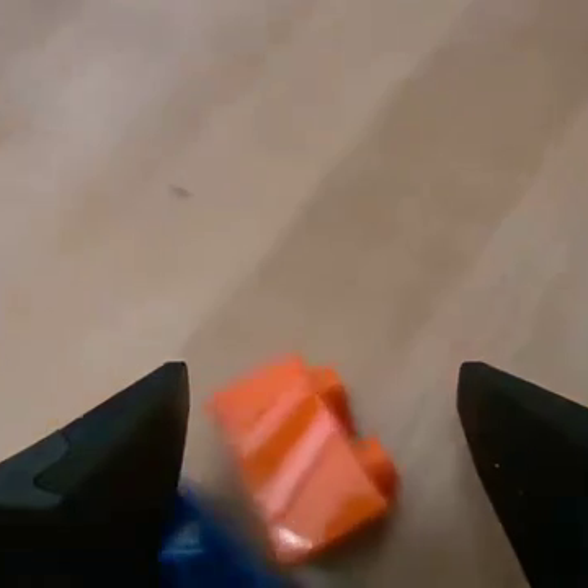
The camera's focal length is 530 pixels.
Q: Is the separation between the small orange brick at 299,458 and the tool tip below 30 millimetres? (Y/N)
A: Y
